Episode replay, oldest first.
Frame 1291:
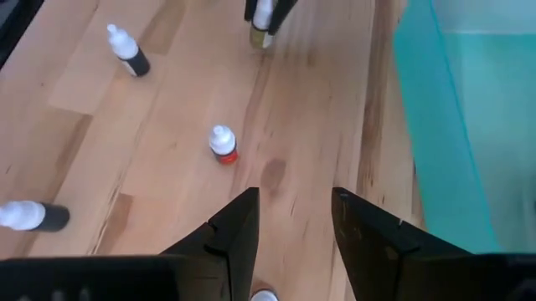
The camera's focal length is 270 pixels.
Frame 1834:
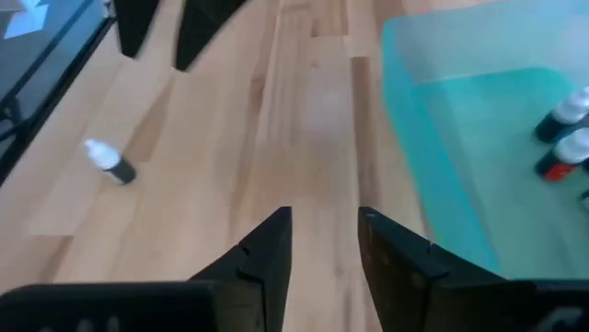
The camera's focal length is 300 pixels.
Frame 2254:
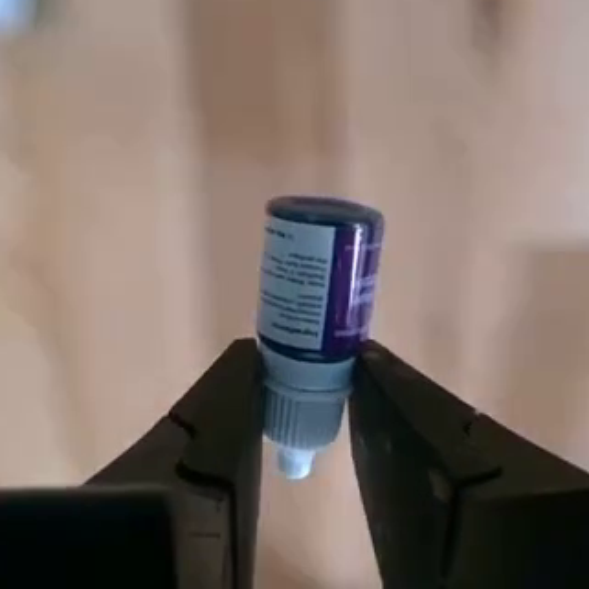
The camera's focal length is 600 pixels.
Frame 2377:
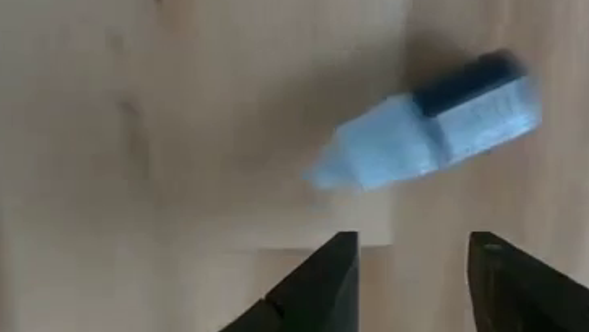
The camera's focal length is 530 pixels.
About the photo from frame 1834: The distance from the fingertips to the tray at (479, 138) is 20 centimeters.
